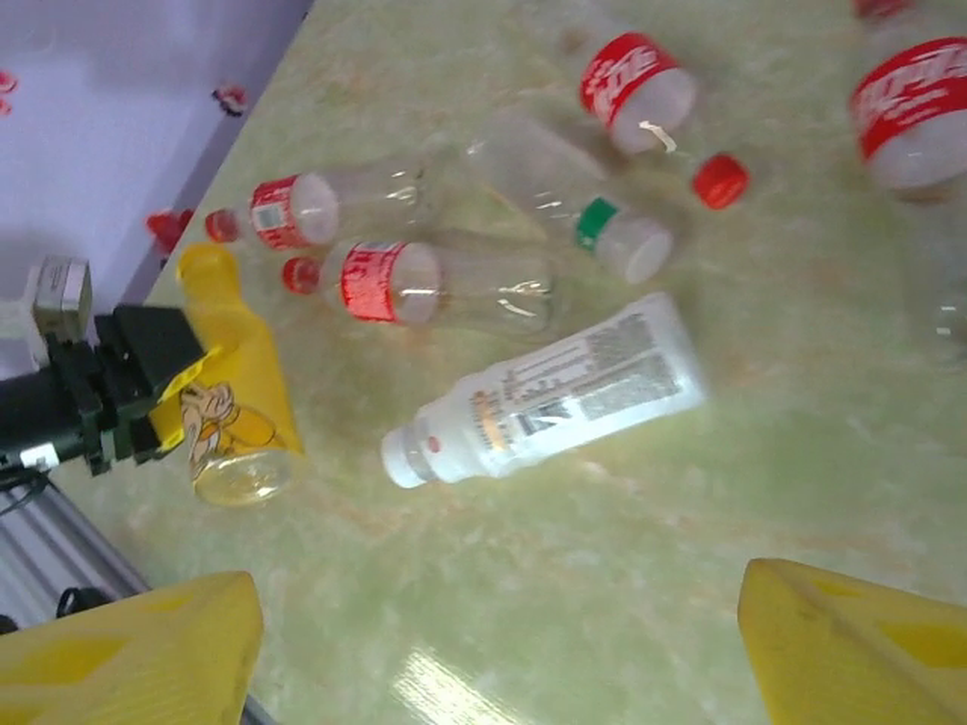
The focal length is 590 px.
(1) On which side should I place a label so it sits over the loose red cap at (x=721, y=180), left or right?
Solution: right
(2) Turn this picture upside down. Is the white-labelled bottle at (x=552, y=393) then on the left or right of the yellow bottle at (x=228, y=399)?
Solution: left
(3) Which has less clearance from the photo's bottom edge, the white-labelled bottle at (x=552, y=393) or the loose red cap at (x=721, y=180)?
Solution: the white-labelled bottle
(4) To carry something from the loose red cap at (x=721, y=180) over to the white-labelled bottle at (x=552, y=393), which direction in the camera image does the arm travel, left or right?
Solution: left
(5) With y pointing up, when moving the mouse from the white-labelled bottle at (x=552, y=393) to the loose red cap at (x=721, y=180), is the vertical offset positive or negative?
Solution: positive
